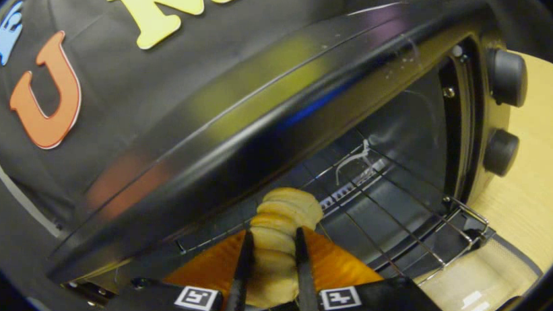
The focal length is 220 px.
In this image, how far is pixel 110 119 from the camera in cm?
38.0

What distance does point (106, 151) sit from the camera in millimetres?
396

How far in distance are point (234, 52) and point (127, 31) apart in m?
0.27

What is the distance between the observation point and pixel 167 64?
1.240 feet

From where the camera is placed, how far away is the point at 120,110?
0.38 meters

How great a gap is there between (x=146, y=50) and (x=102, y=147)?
26.9 centimetres

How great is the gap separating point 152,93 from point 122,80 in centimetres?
8.9

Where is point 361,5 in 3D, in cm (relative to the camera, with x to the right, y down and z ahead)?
(22.4, -45.3, 41.5)

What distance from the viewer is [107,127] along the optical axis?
1.257 ft

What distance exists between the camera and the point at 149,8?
0.33 m

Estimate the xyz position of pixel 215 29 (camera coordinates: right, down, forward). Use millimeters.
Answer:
(-126, -299, 376)

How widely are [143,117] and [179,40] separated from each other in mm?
202

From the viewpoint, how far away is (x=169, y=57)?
0.38 metres

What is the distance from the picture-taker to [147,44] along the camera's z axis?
354 millimetres
